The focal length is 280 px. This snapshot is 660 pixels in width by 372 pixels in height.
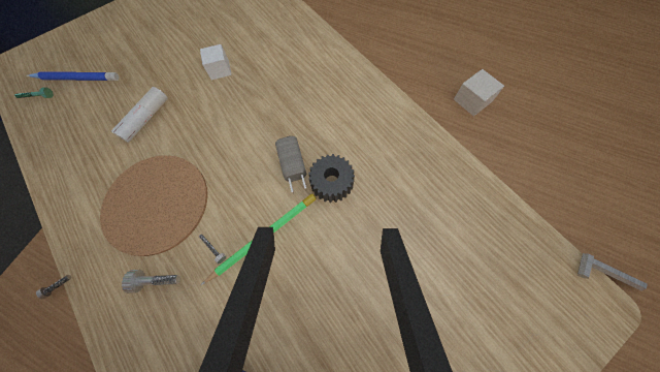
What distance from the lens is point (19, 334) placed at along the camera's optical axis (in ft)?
0.788

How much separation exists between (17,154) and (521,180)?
0.529 metres

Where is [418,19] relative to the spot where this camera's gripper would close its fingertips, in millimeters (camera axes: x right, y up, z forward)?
(116, 240, 227)

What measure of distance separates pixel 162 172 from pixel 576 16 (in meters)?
0.527

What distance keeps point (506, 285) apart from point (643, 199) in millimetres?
165

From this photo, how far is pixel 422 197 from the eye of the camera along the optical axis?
10.63 inches

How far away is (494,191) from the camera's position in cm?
27.0

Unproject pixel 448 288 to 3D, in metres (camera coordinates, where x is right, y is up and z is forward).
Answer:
(0.102, -0.088, 0.239)

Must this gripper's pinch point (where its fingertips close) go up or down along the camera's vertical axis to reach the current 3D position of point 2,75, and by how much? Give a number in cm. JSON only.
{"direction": "up", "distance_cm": 16.0}

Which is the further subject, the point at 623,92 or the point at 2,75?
the point at 2,75

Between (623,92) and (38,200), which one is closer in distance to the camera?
(38,200)

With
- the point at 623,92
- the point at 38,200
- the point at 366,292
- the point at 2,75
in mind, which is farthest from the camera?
the point at 2,75

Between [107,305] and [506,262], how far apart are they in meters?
0.350

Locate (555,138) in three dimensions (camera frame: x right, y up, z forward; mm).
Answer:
(234, 49, 292)

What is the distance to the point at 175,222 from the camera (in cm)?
26.5

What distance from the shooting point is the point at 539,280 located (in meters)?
0.239

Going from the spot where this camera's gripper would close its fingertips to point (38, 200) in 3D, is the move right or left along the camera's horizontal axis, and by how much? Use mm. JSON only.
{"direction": "left", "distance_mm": 293}

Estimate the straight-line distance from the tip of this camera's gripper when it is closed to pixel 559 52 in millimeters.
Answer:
385

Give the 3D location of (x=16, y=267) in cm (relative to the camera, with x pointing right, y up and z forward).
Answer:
(-29.3, -7.6, 26.2)

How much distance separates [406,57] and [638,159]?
258 millimetres

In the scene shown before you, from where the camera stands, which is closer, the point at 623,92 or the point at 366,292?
the point at 366,292

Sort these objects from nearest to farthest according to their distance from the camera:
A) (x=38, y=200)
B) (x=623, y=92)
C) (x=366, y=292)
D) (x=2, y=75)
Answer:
(x=366, y=292)
(x=38, y=200)
(x=623, y=92)
(x=2, y=75)

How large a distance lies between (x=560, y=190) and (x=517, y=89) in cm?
12.2

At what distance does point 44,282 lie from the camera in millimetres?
255

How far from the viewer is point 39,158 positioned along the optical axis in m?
0.301

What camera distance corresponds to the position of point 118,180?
11.17 inches

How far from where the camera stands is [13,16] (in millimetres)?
1752
